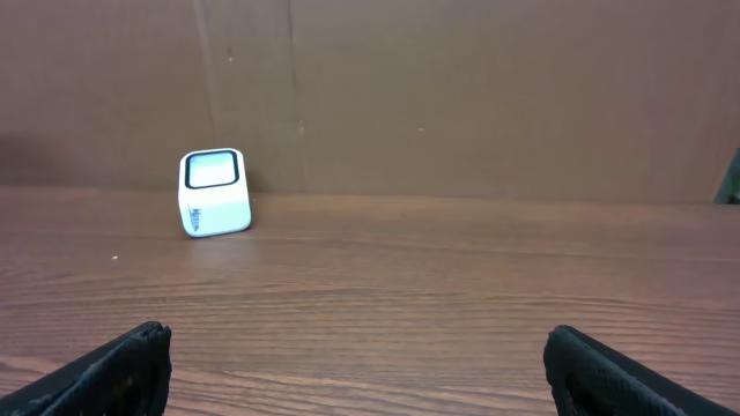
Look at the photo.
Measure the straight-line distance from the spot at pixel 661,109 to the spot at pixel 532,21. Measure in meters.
0.234 m
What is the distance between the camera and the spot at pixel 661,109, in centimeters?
54.0 cm
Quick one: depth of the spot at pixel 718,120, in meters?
0.539 m
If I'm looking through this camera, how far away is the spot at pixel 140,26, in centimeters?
56.4 cm
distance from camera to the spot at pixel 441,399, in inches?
11.3 in
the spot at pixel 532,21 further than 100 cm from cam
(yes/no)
no
